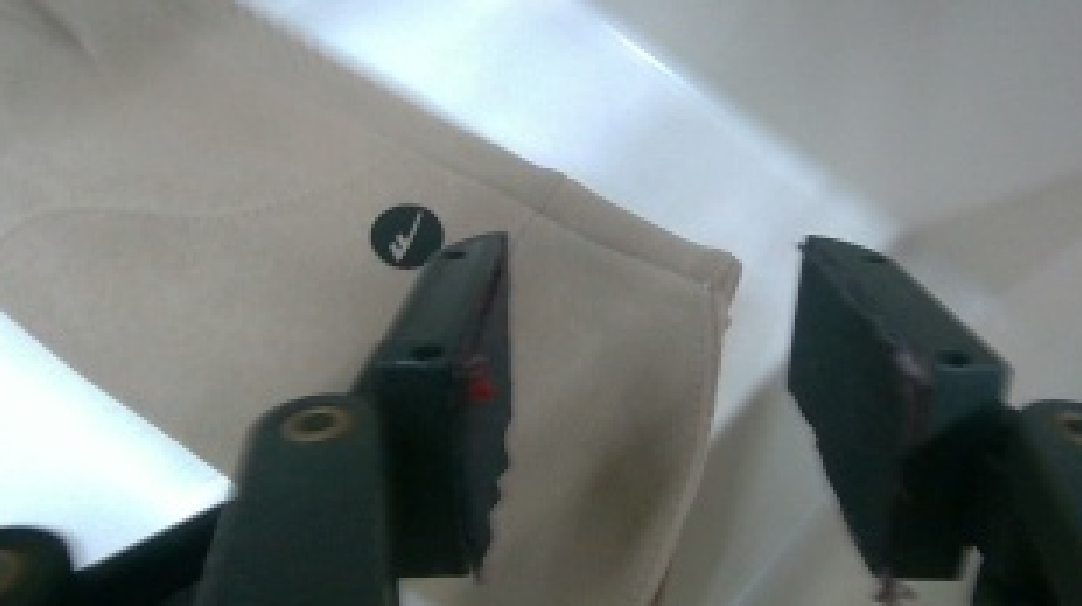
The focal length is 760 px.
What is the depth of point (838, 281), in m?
0.09
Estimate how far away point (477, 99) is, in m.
0.20
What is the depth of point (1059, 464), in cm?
6.4
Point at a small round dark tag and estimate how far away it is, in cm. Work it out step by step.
Position in the image: (404, 232)
Opposite edges: (372, 236), (442, 236)
Size in pixels = 442 - 372 = 70 px
Actual size ≈ 1.6 cm
Depth = focal length * actual size / size in pixels = 760 * 1.6 / 70 = 17.4 cm
